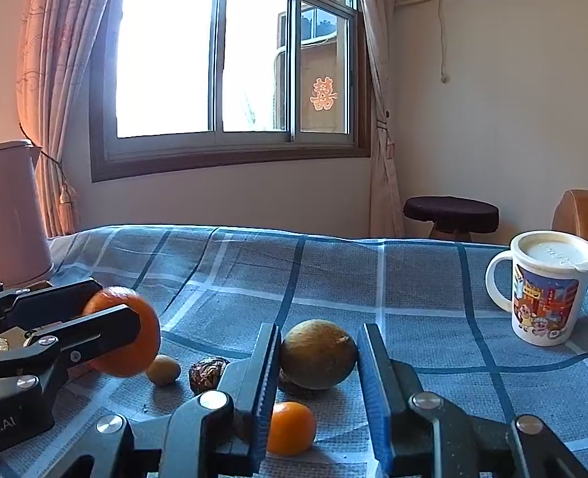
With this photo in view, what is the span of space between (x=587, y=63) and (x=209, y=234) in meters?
2.437

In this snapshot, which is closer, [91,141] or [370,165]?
[91,141]

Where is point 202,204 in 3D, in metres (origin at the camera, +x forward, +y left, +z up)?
(1.515, 0.408, 0.155)

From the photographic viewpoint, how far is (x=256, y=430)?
72mm

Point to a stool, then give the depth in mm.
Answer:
[451, 212], 1840 mm

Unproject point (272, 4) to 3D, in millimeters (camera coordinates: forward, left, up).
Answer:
(1663, 144, 1342)

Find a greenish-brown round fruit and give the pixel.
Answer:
(318, 355)

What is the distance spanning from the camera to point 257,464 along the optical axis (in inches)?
2.71

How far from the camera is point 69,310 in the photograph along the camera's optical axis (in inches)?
6.19

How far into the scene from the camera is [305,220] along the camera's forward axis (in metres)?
2.033

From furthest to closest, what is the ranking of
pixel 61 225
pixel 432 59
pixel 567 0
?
pixel 432 59, pixel 567 0, pixel 61 225

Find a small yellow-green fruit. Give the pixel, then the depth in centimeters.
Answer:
[162, 369], 25.2 centimeters

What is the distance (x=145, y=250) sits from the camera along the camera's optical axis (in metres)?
0.483

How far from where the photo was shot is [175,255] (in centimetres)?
46.9

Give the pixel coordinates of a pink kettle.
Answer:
[4, 215]

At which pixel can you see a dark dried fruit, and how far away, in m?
[205,374], 0.243 m

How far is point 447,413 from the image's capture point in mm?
69

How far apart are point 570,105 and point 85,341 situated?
2499 millimetres

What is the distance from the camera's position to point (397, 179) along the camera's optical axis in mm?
2574

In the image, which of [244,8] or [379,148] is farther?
[379,148]

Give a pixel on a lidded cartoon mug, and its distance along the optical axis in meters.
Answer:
(546,286), 0.254 meters

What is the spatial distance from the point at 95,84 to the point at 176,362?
3.997ft

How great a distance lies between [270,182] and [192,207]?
0.482 metres
